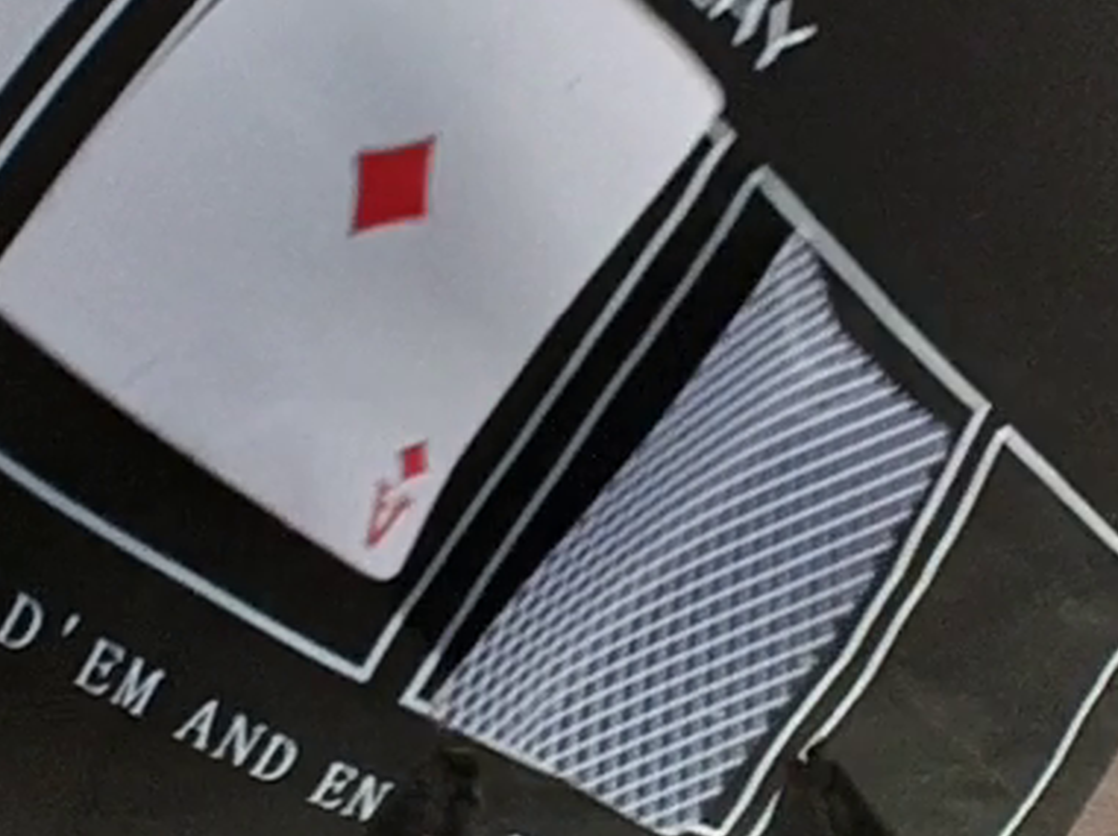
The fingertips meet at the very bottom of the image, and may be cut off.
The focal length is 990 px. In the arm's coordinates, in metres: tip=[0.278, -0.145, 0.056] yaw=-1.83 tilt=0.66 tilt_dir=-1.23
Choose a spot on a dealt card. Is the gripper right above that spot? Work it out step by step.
Dealt card: pixel (335, 215)
Where the gripper would land: (459, 648)
Gap right in the image ≈ -0.015 m
Gap up in the image ≈ 0.061 m
Image right, in the arm's axes = (cos(yaw), sin(yaw)) = (cos(-1.83), sin(-1.83)) = (-0.256, -0.967)
Image up, in the arm's axes = (-sin(yaw), cos(yaw)) = (0.967, -0.256)
Move = gap right · image right + gap up · image up = -0.015 · (-0.256, -0.967) + 0.061 · (0.967, -0.256) = (0.063, -0.001) m
Goal = tip + move = (0.278, -0.145) + (0.063, -0.001) = (0.341, -0.146) m
Length of the move = √(0.063² + (-0.001)²) = 0.063 m
Lined up (within 0.02 m)? 0.063 ≥ 0.02, so no
